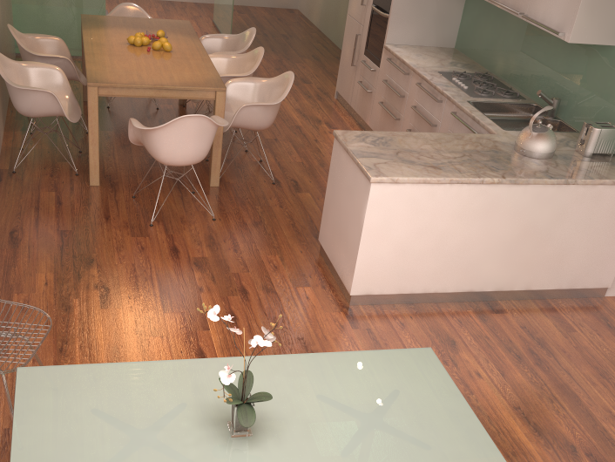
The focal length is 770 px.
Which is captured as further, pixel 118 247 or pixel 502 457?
pixel 118 247

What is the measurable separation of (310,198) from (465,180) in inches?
74.7

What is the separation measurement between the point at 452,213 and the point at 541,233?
0.68 m

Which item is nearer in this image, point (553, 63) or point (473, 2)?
point (553, 63)

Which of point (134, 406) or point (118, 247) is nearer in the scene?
point (134, 406)

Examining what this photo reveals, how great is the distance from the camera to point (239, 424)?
9.41ft

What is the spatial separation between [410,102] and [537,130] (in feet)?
6.31

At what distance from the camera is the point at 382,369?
11.2ft

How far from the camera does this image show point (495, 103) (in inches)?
243

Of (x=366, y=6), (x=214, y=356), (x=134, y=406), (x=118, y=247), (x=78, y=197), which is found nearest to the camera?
(x=134, y=406)

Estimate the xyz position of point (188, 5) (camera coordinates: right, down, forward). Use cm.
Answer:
(-182, -340, 1208)

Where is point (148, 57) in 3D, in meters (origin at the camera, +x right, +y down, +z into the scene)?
(-1.30, -1.41, 6.42)

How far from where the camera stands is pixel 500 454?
9.87ft

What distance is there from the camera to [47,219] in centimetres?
544

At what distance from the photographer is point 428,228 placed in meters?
4.79

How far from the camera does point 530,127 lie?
16.7ft

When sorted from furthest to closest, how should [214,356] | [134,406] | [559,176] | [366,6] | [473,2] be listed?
[366,6] → [473,2] → [559,176] → [214,356] → [134,406]

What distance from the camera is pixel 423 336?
186 inches

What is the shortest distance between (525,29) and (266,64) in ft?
12.9

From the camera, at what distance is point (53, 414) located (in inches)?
113

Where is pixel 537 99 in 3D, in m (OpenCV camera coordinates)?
(1.81, -1.02, 6.30)

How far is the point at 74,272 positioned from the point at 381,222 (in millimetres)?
1962

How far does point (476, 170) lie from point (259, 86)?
243 centimetres
